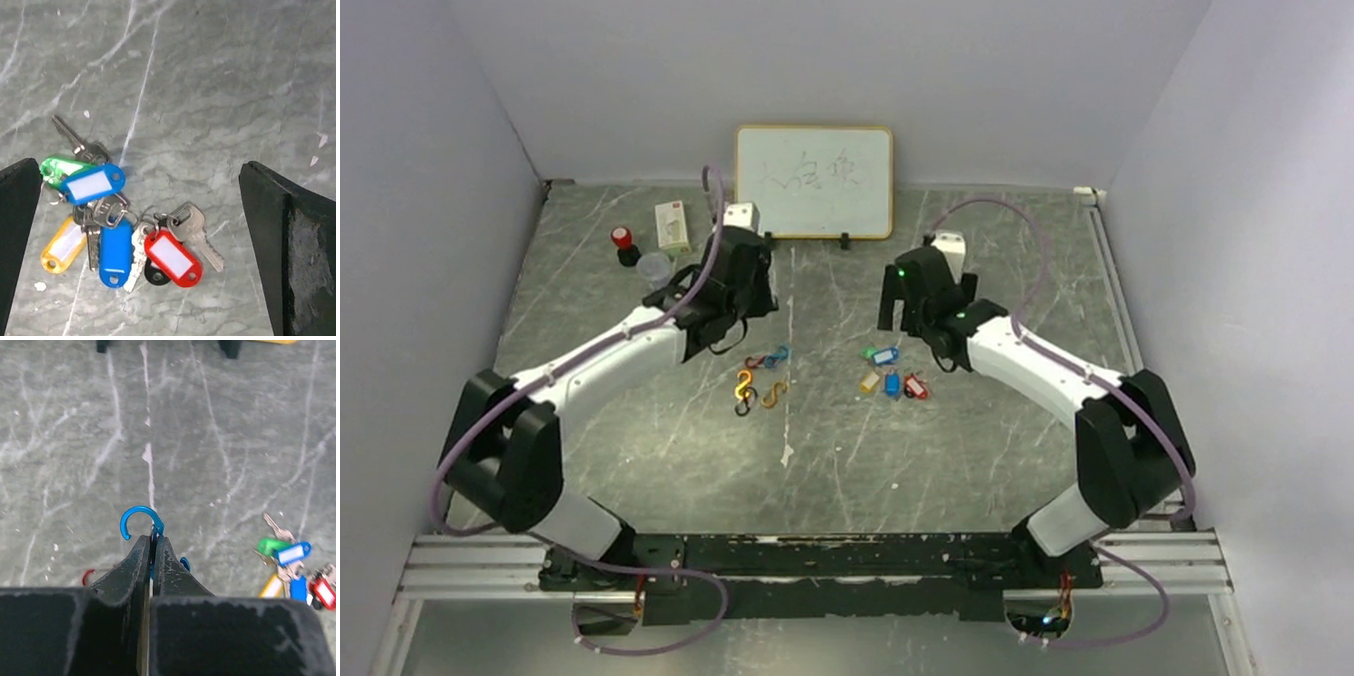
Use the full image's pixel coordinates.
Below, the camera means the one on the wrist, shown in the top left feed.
From the camera, how far is the keys at (115, 227)? Answer in a sentence.
Answer: I'd estimate 25.1 cm.
Determine the physical width of the red tag at (172, 257). Tell me briefly.
Answer: 2.4 cm, roughly.
Distance of the red tag at (172, 257) from the lens? Tell me briefly.
Answer: About 24.6 cm.
The grey table at (237, 18) is how far from the camera? Tell me briefly.
Answer: Close to 24.6 cm.
